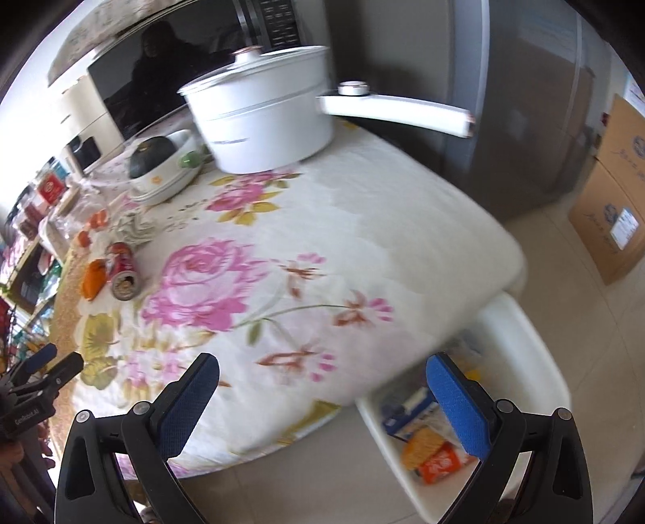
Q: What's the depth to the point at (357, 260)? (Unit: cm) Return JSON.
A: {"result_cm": 24.4}
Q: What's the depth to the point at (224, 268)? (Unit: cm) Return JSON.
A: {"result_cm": 26.6}
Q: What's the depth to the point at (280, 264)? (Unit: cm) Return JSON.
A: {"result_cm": 25.6}
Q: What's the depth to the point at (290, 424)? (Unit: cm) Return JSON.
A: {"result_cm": 17.3}
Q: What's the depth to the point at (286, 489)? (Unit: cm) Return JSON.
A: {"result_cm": 37.2}
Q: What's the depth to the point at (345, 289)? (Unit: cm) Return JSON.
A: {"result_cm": 22.8}
